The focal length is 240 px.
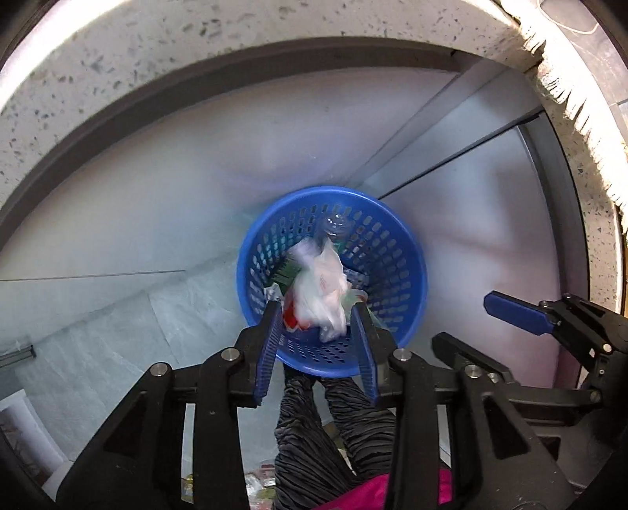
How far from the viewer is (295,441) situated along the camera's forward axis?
1.154 feet

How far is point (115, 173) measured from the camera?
9.1cm

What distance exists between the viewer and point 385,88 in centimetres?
12.5

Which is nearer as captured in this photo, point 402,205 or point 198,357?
point 402,205

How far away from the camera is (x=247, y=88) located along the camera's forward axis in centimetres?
8.5

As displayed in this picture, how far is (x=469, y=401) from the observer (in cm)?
5.0

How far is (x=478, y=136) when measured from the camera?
0.176m

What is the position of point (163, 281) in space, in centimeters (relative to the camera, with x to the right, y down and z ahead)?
(-51.3, 11.3, 70.2)

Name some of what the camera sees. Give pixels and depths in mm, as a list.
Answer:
- basket [408, 251]: 328 mm

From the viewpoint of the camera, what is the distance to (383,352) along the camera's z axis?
0.080 meters

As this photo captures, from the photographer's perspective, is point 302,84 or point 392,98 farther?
point 392,98

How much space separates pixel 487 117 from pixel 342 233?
0.881 ft

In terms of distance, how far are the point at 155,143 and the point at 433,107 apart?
0.717 ft

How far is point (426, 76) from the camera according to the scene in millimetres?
117

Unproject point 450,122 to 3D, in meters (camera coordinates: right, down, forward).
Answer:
(0.142, -0.132, 0.200)

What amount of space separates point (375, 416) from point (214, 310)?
588mm

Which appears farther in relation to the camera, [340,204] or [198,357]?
[198,357]

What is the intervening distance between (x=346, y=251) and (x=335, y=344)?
178mm
